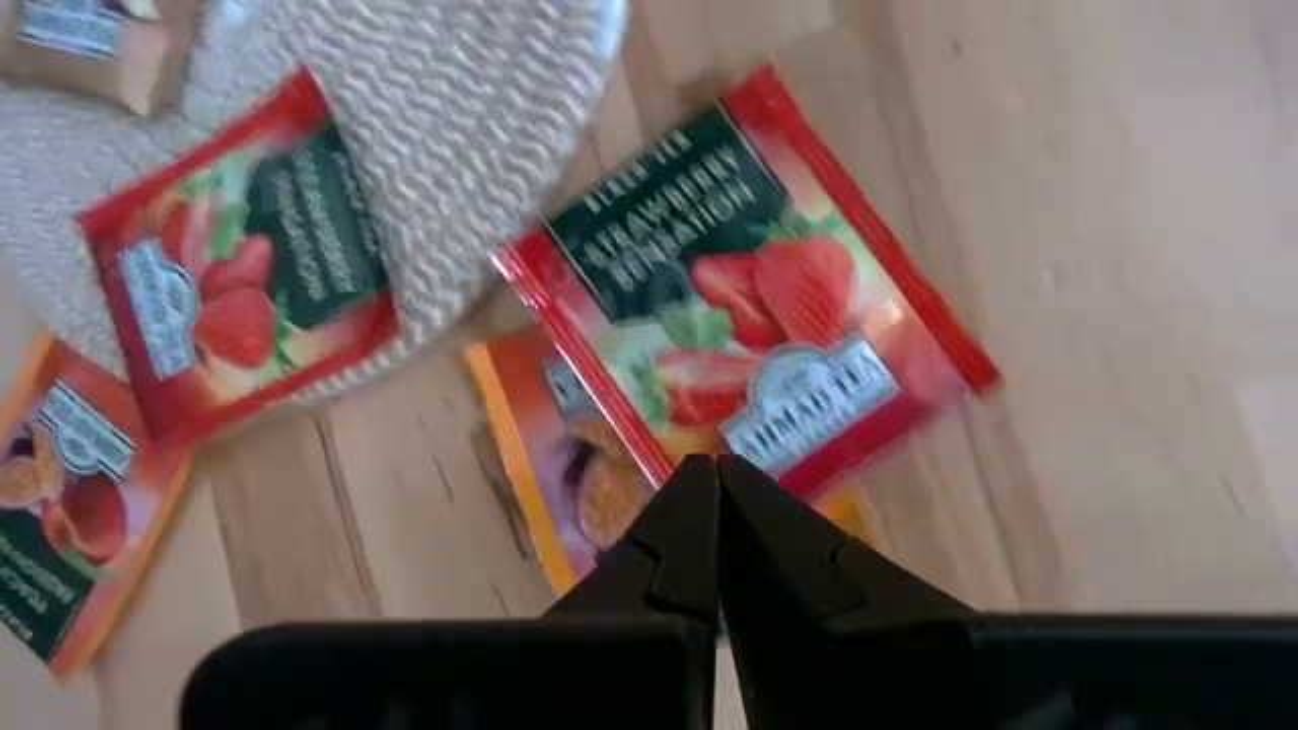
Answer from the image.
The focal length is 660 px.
For the strawberry tea sachet at (759,335), the width is 6.5 cm.
The depth at the strawberry tea sachet at (759,335) is 12.6 cm.
